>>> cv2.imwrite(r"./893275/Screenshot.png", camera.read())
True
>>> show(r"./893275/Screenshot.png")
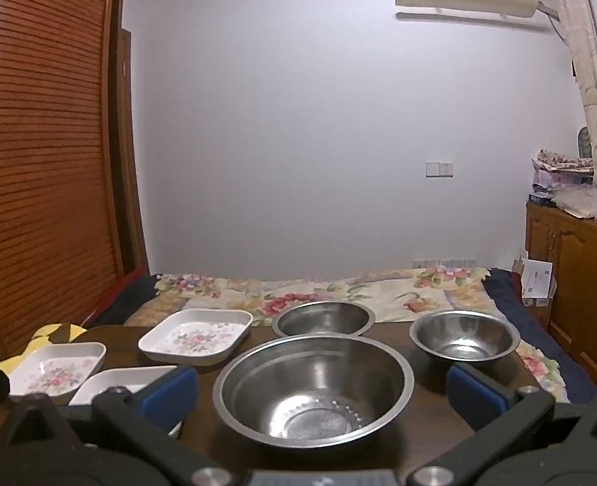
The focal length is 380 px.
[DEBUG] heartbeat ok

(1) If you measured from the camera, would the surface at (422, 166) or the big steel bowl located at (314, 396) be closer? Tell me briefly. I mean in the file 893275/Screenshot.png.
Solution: Should be the big steel bowl located at (314, 396).
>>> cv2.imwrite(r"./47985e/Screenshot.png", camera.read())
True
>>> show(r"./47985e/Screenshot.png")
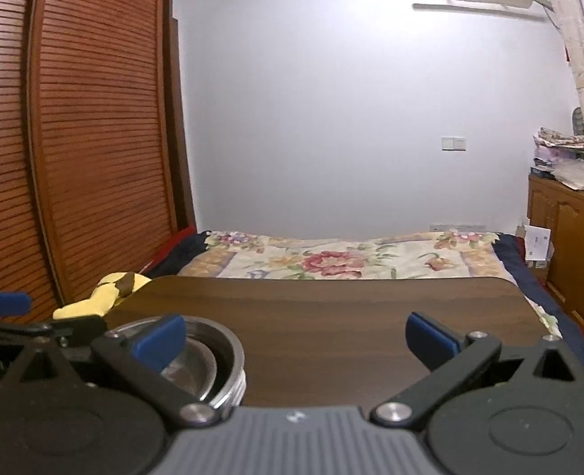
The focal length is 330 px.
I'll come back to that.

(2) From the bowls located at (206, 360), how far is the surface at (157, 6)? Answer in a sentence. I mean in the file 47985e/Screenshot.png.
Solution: It's about 1.59 m.
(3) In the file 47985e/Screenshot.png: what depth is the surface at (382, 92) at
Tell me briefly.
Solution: Close to 2.04 m.
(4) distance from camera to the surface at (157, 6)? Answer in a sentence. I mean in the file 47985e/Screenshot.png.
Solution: I'd say 1.19 m.
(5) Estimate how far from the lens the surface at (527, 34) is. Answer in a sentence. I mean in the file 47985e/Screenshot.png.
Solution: It's 1.59 m away.
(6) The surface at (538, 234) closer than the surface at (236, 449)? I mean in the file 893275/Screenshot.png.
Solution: Nope
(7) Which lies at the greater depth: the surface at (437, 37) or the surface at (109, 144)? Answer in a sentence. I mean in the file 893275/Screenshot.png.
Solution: The farther one is the surface at (437, 37).
